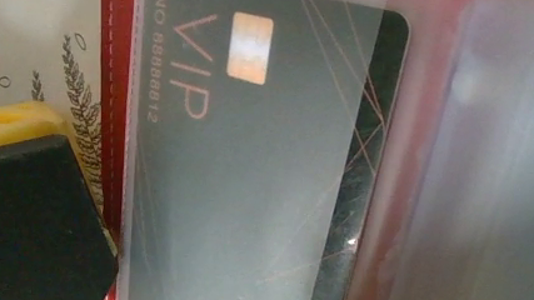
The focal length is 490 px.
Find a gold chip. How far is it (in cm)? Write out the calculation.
Pixel: (248, 46)
Edges: (244, 81), (254, 15)
Size in pixels = sqrt((254 - 244)^2 + (81 - 15)^2) = 67 px
True size: about 1.1 cm
Depth = focal length * true size / size in pixels = 490 * 1.1 / 67 = 8.0 cm
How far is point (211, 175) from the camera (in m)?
0.10
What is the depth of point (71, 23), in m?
0.12
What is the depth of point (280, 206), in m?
0.09
